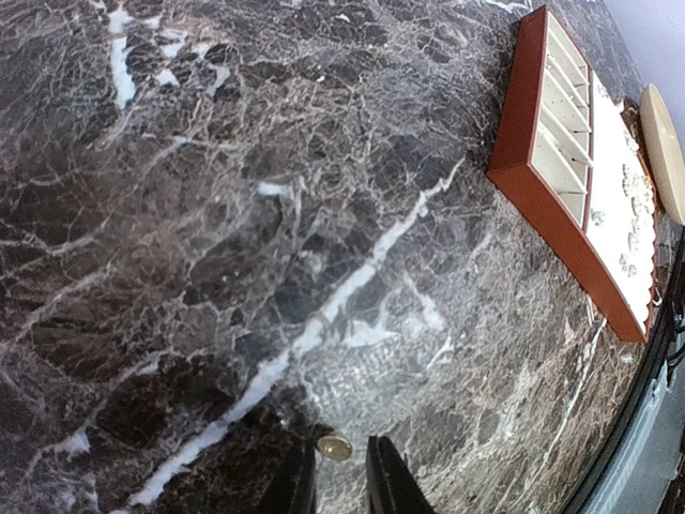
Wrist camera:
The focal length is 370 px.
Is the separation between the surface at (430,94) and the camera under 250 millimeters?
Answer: yes
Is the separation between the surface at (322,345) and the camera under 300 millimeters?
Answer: yes
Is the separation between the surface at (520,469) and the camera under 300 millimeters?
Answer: yes
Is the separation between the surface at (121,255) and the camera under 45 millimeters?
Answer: no
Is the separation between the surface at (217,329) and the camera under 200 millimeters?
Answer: yes
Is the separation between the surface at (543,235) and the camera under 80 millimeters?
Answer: no
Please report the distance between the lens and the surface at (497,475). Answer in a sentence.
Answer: The z-distance from the camera to the surface at (497,475) is 149 millimeters.
